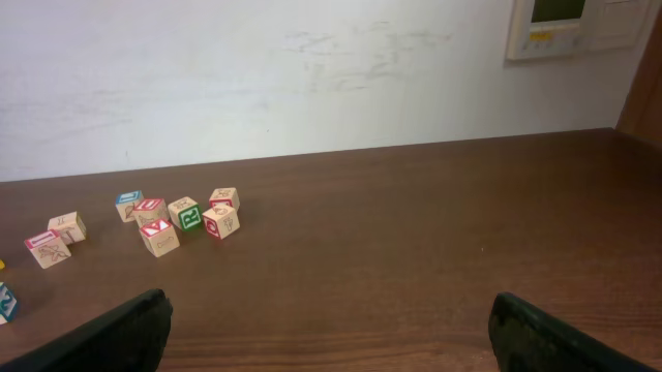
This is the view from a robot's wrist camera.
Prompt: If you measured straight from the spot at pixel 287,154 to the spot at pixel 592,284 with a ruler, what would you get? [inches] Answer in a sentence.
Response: The estimated distance from the spot at pixel 592,284 to the spot at pixel 287,154 is 19.1 in.

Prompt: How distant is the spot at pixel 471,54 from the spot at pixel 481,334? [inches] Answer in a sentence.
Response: The spot at pixel 481,334 and the spot at pixel 471,54 are 18.3 in apart.

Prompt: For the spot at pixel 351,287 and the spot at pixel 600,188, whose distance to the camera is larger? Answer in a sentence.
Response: Comparing the spot at pixel 351,287 with the spot at pixel 600,188, the object at greater depth is the spot at pixel 600,188.

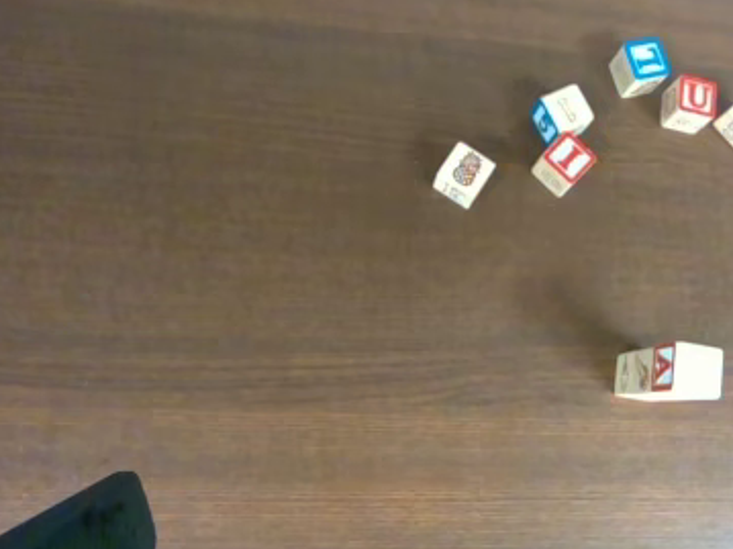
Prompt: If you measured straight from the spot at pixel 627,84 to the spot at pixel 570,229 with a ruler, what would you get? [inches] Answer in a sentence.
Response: The estimated distance from the spot at pixel 570,229 to the spot at pixel 627,84 is 4.9 in.

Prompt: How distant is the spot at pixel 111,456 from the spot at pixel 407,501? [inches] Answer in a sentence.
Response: The spot at pixel 407,501 and the spot at pixel 111,456 are 7.2 in apart.

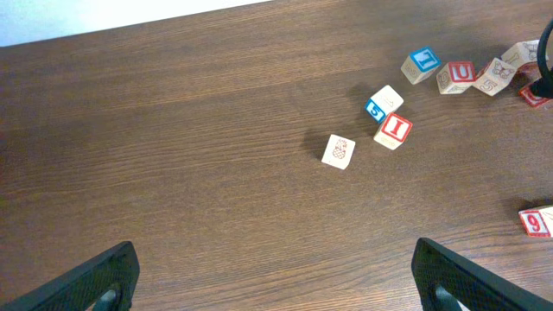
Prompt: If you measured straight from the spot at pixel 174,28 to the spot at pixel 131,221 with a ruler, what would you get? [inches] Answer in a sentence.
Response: The estimated distance from the spot at pixel 131,221 to the spot at pixel 174,28 is 11.6 in.

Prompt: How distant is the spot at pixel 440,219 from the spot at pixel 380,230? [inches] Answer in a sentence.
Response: The spot at pixel 380,230 and the spot at pixel 440,219 are 2.9 in apart.

